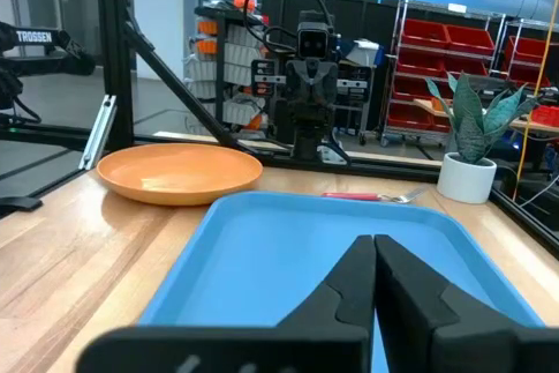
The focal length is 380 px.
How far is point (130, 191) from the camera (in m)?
0.484
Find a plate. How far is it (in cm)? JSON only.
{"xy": [165, 173], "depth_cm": 61.5}
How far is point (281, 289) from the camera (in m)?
0.368
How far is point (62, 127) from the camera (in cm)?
72.6
